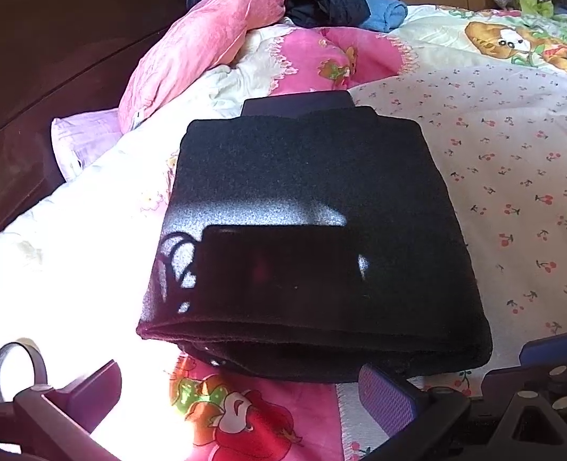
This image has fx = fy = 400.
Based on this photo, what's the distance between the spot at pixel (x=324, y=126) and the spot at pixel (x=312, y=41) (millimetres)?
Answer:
492
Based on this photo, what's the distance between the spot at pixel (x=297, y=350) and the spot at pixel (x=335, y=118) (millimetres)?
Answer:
211
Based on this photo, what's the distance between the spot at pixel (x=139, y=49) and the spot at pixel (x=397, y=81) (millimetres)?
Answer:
570
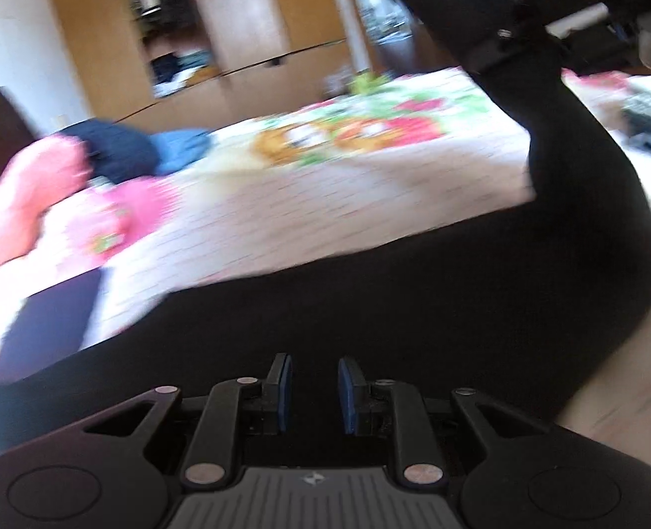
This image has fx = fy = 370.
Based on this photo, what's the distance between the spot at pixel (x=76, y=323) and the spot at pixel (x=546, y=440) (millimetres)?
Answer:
440
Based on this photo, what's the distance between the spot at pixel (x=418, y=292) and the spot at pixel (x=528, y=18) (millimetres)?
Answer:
187
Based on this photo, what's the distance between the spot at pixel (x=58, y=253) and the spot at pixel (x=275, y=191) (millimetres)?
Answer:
395
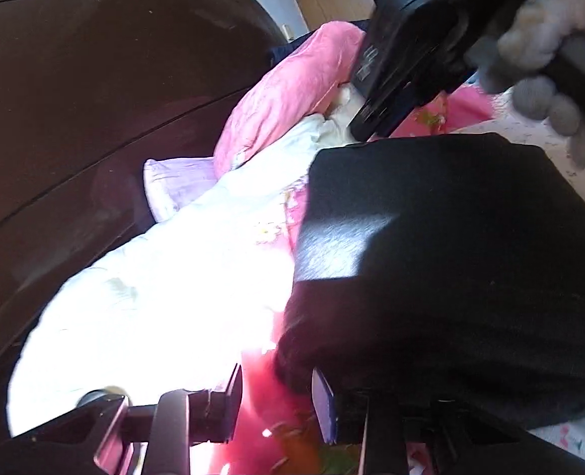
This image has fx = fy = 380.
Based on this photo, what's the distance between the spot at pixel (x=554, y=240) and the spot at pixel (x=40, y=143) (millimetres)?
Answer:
525
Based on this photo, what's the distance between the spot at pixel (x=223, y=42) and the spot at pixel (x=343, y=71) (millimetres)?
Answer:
368
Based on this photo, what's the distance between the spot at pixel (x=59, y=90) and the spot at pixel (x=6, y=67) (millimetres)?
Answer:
92
